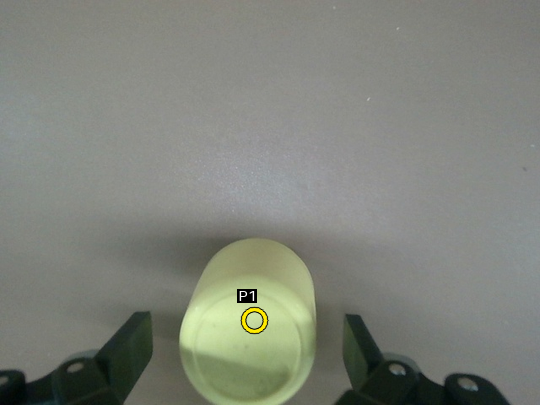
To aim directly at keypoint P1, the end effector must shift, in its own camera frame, up.
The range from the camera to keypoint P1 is 127 millimetres.
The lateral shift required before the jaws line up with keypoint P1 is 4 millimetres right.
